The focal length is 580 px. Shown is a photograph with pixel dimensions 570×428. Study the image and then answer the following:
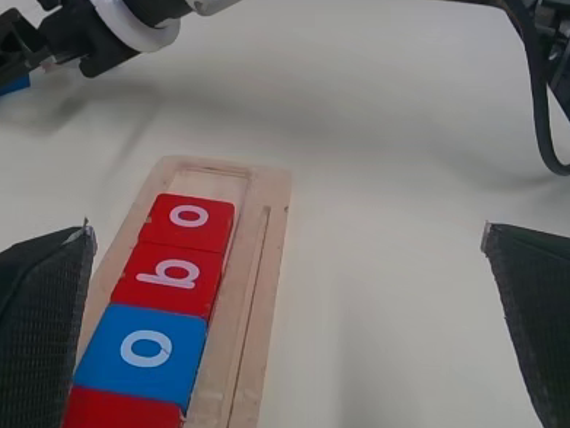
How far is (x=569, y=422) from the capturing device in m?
0.083

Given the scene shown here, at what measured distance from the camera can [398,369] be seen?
18.0 centimetres

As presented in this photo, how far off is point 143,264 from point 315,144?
0.433ft

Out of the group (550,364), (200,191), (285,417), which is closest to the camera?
(550,364)

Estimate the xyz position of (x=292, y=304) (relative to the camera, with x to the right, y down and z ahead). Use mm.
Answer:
(2, 31, 198)

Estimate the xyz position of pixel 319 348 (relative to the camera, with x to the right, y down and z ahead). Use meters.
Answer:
(0.011, 0.042, 0.183)

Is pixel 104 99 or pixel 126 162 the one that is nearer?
pixel 126 162

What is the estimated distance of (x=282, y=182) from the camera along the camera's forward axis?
0.814ft

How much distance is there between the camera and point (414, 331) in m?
0.193

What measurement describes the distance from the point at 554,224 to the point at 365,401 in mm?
139

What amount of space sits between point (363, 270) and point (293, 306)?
34 millimetres

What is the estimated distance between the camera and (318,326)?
190 millimetres

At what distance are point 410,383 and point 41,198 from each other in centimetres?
15.8

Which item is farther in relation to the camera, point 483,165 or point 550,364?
point 483,165

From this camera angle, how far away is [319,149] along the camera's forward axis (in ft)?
0.954

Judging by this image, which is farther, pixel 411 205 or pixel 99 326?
pixel 411 205

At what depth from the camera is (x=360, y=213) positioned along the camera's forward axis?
0.247m

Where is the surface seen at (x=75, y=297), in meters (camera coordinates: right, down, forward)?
(-0.034, 0.014, 0.092)

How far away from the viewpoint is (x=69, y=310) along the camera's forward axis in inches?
3.52

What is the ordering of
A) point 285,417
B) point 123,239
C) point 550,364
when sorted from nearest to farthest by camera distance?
point 550,364 < point 285,417 < point 123,239

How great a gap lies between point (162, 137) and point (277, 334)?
137 mm

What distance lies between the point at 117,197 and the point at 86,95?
0.104m

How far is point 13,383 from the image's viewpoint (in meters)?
0.068
